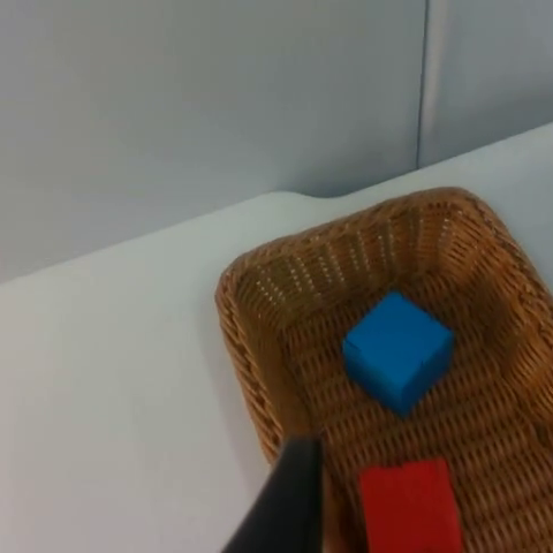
**With the gripper opened to 20 cm, will the blue cube at (399, 348) fit between the fingers?
1) No
2) Yes**
2)

